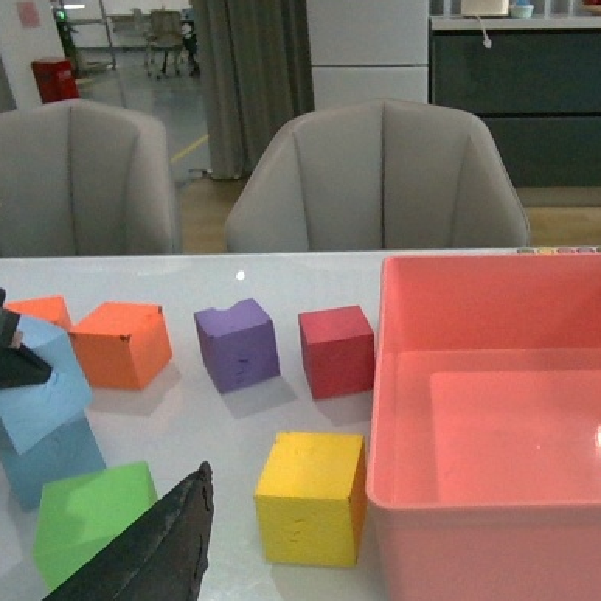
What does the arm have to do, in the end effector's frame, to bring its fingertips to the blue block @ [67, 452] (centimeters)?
24.7 centimeters left, 22.6 centimeters down, 27.0 centimeters forward
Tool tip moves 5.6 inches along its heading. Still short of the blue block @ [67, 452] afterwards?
yep
